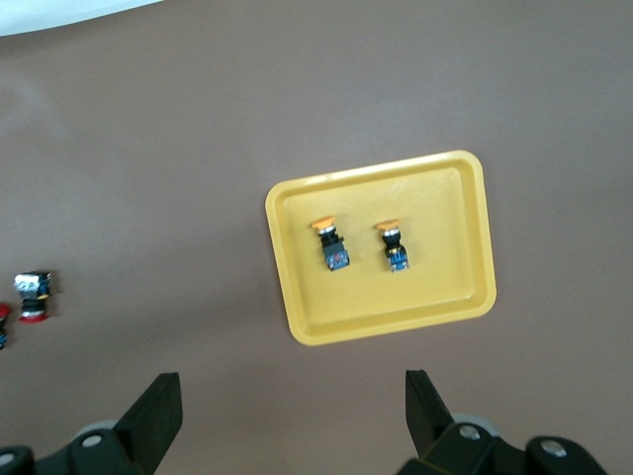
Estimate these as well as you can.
the yellow tray est. width	13.0 in
